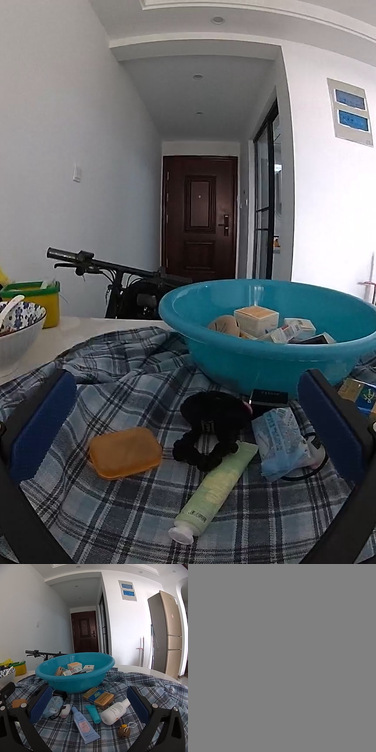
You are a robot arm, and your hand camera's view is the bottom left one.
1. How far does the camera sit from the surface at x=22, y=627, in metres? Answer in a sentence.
Measured from the camera, the surface at x=22, y=627 is 0.849 m away.
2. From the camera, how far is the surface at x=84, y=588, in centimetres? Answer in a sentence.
Along the camera's viewing axis, the surface at x=84, y=588 is 208.8 cm out.
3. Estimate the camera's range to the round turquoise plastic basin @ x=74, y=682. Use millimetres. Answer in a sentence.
Seen from the camera, the round turquoise plastic basin @ x=74, y=682 lies at a depth of 249 mm.
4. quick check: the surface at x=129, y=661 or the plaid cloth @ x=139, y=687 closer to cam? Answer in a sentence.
Of the surface at x=129, y=661 and the plaid cloth @ x=139, y=687, the shallower in depth is the plaid cloth @ x=139, y=687.
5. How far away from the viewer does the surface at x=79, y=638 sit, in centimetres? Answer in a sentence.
In this image, the depth of the surface at x=79, y=638 is roughly 423.5 cm.
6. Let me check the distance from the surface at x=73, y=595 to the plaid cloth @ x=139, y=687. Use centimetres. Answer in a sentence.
The direct distance between the surface at x=73, y=595 and the plaid cloth @ x=139, y=687 works out to 323.4 cm.
